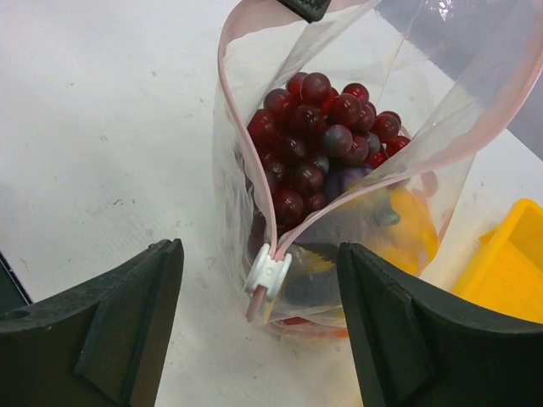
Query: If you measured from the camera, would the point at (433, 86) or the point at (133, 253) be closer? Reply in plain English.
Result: It's the point at (133, 253).
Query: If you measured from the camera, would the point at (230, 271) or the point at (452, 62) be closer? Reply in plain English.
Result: It's the point at (230, 271).
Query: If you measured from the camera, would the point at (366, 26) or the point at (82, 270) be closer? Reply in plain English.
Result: It's the point at (82, 270).
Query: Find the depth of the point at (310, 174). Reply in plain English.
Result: I'd say 22.5 centimetres.
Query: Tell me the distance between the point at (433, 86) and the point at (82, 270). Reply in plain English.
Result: Around 60.3 centimetres.
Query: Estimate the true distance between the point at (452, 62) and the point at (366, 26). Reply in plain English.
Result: About 17.6 centimetres, straight-line.
